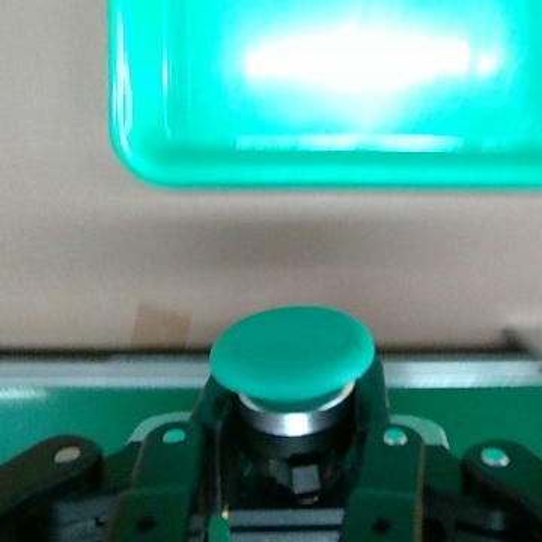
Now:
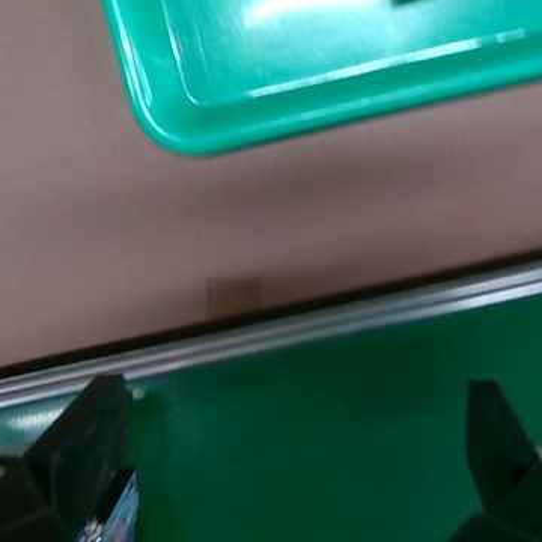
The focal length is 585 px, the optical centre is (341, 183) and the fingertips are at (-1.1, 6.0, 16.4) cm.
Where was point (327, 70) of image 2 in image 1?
[299, 133]
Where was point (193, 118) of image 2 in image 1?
[165, 152]
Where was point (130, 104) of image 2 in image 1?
[109, 125]
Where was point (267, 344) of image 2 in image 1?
[179, 379]
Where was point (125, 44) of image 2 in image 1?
[119, 70]
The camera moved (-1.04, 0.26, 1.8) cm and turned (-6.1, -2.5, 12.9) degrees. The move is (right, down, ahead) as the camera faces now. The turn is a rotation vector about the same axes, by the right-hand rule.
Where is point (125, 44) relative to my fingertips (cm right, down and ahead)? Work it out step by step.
Match in image 1: (119, 70)
Lens distortion: small, but the point shifts too little to triangulate reliably
Estimated depth ≈ 26.2 cm
Right of the camera = (x - centre x) * depth / focal length = (125 - 341) * 26.2 / 585 = -9.7 cm
Down from the camera = (y - centre y) * depth / focal length = (44 - 183) * 26.2 / 585 = -6.2 cm
From the fingertips = (right, down, depth) - fingertips = (-9.7, -6.2, 26.2) - (-1.1, 6.0, 16.4) = (-8.6, -12.2, 9.8) cm
Between the fingers? no
